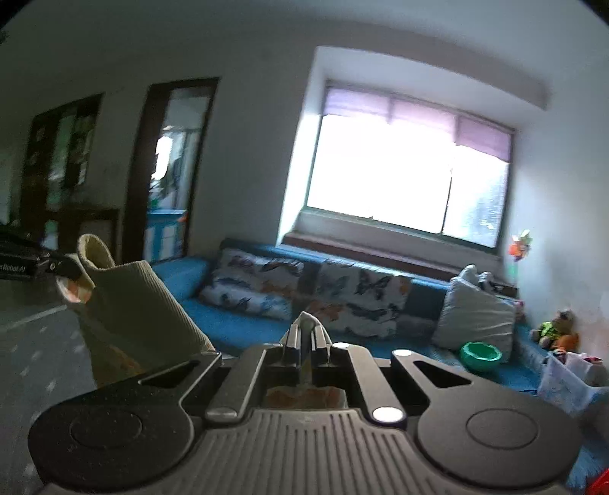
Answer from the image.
Q: what's the real distance pixel <61, 282> to pixel <292, 198>
A: 2.23 metres
Q: What's the distance to pixel <292, 198> from the camera position?
A: 2.35 metres
Q: Please determine how far apart pixel <168, 97> and pixel <315, 166> are.
A: 1.72 metres
